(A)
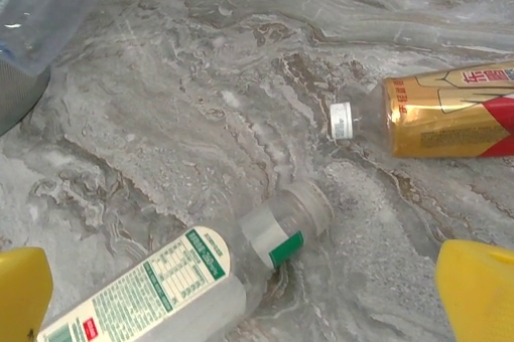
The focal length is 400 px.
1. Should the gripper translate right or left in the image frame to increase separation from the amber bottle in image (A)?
left
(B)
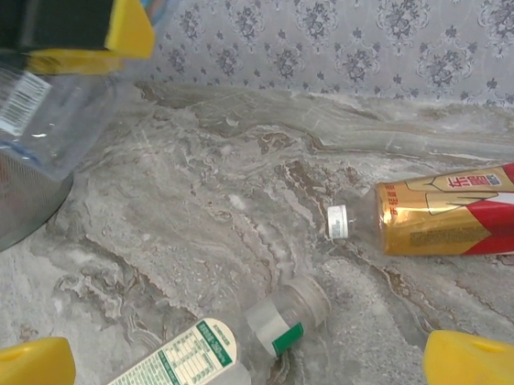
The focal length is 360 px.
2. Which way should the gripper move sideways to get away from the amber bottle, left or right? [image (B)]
left
